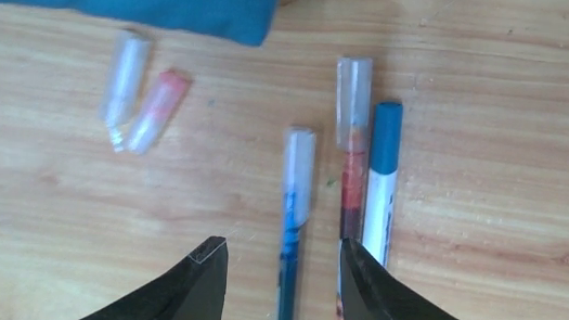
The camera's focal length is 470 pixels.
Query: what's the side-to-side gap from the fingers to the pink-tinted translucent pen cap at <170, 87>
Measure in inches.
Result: left 2.1
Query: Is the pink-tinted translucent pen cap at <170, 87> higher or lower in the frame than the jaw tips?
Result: higher
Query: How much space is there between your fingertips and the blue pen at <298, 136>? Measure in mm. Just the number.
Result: 78
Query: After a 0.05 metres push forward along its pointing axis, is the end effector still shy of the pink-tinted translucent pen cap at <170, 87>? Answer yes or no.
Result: yes
